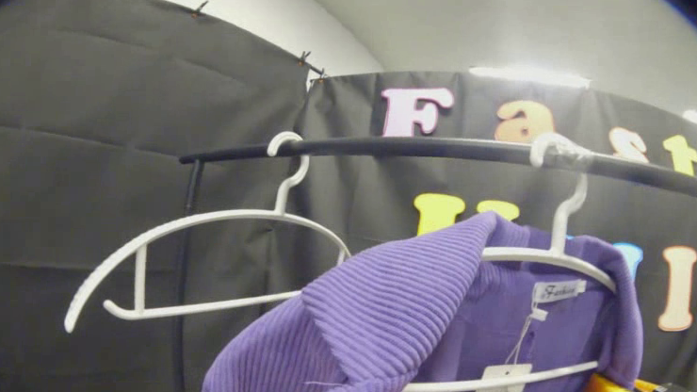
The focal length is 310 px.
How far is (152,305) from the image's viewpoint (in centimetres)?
71.7

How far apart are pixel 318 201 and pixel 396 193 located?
0.949ft

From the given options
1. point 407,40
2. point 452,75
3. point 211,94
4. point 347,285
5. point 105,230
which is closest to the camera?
point 347,285

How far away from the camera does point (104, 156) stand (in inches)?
25.55

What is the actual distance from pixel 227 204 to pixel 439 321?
1.006 meters

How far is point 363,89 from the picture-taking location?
1.334 metres

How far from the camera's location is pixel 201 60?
96.4cm

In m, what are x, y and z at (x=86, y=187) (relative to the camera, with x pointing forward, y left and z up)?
(0.596, 0.712, 0.067)

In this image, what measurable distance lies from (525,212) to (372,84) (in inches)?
35.83

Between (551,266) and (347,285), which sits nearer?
(347,285)

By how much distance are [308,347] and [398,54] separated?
3.247 metres

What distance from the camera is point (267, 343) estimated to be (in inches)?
4.81

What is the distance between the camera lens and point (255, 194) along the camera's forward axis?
1.110 meters

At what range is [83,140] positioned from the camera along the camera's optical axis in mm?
592

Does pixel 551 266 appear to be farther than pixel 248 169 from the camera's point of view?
No

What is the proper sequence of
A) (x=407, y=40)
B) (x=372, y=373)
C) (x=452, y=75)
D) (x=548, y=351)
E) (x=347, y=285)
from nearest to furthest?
(x=372, y=373) → (x=347, y=285) → (x=548, y=351) → (x=452, y=75) → (x=407, y=40)

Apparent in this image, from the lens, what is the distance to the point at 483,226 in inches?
6.62

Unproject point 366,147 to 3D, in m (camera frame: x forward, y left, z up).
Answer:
(0.278, -0.017, 0.052)

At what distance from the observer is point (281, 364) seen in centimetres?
12.0

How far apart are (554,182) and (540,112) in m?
0.338

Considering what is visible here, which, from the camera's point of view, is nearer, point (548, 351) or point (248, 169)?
point (548, 351)

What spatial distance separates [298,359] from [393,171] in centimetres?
103.2

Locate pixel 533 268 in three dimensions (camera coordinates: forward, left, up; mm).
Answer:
(175, -130, -50)
